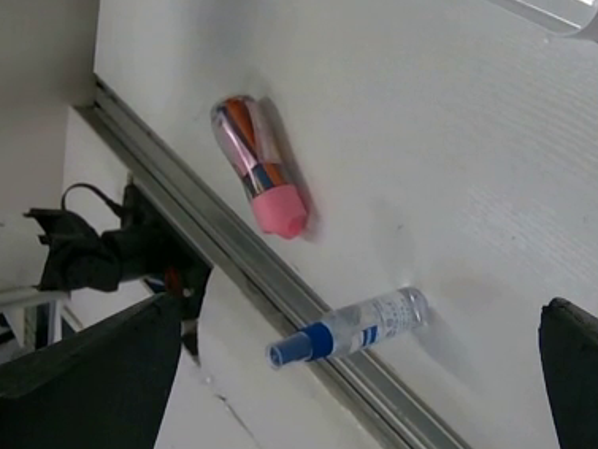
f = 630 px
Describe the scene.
A white surface seen from above holds a clear bottle with a blue top and a clear container with a pink end and colourful contents. A grey metal rail runs diagonally past them, with dark equipment beyond it on the left. Dark gripper fingers show at the lower left and right edges.
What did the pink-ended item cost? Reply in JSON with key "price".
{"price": "can't tell from the photo"}
For this image, determine the depth of the point near (384, 402). In inches, please.
20.2 inches.
Find the depth of the point at (111, 221). In inches, please.
34.6 inches.
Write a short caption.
A clear bottle and a pink-ended container lie on a white surface beside a metal rail.
